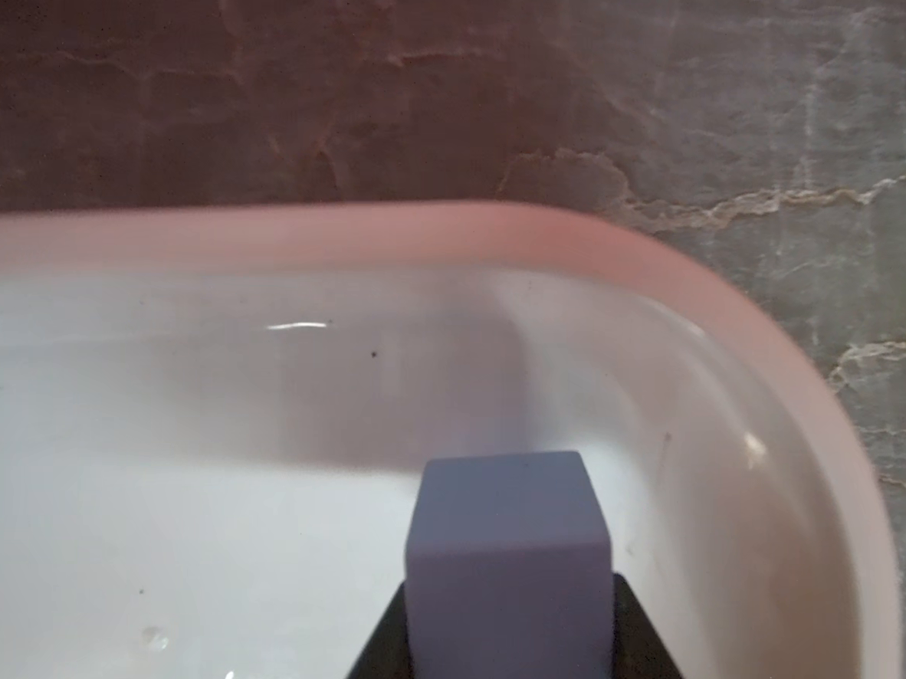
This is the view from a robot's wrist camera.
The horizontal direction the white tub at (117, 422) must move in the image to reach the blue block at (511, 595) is right.
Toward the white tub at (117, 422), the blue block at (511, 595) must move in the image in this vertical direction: up.
